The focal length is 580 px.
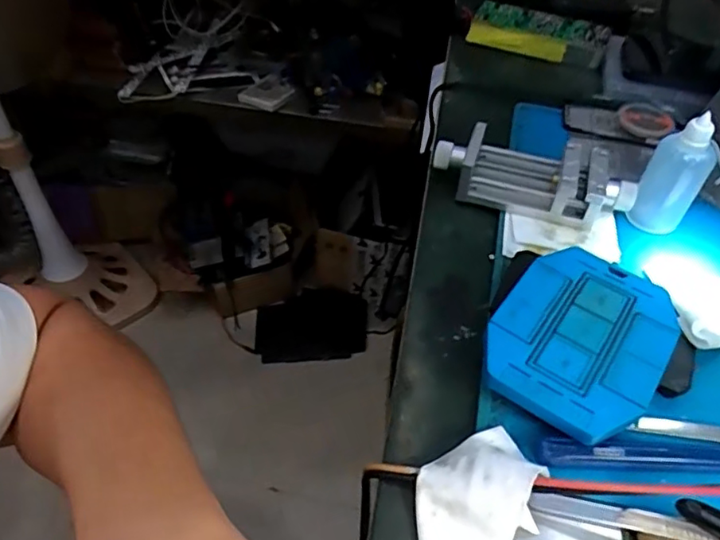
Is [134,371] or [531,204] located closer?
[134,371]

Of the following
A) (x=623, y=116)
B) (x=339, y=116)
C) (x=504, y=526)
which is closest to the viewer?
(x=504, y=526)

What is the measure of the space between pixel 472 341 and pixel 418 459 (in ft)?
0.273

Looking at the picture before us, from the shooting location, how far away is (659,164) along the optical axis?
0.379 m

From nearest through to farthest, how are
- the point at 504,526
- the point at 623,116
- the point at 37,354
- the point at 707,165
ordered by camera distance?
the point at 504,526 → the point at 37,354 → the point at 707,165 → the point at 623,116

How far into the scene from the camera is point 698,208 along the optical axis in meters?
0.420

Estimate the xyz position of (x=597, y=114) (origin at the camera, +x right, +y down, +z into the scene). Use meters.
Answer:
(0.204, -0.133, 0.497)

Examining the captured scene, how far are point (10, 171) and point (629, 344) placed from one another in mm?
1079

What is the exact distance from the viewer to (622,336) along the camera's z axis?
12.35 inches

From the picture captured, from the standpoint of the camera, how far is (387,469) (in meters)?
0.277

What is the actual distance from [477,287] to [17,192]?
1.056 metres

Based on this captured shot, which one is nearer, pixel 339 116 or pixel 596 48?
pixel 596 48

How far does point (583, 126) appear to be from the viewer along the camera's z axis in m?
0.480

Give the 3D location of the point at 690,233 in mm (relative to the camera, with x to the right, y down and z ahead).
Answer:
(228, -25, 402)

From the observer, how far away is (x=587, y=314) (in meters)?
0.323

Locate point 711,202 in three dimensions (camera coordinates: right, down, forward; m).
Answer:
(0.257, -0.049, 0.426)

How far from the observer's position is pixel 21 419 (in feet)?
0.964

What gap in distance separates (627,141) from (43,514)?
40.09 inches

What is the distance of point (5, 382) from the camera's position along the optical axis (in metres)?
0.280

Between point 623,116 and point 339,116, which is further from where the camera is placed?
point 339,116

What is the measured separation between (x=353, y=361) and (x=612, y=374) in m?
0.926

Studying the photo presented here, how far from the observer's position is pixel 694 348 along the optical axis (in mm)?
320

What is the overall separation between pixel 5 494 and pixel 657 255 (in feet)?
3.340
